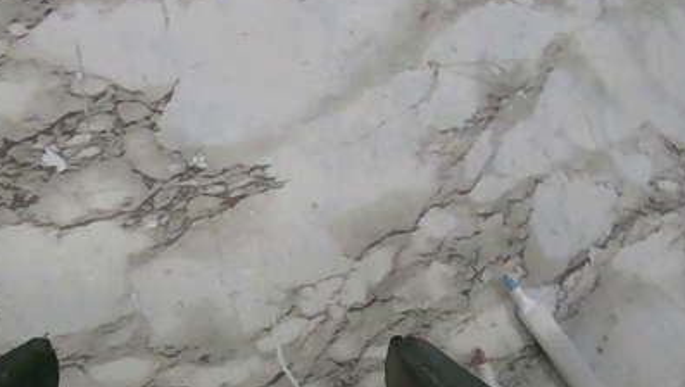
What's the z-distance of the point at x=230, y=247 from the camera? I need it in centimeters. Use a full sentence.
The distance between the lens and the point at x=230, y=247 is 28.6 cm.
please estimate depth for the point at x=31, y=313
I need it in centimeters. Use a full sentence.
The distance between the lens and the point at x=31, y=313 is 23.9 cm.
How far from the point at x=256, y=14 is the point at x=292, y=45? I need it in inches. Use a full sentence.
From the point at x=292, y=45 to the point at x=256, y=14 it is 0.8 in.
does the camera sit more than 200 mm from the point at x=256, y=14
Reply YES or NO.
YES
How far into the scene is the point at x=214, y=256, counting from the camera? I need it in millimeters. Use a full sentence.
The z-distance from the camera to the point at x=214, y=256 is 282 mm.
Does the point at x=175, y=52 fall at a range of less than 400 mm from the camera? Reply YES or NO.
YES
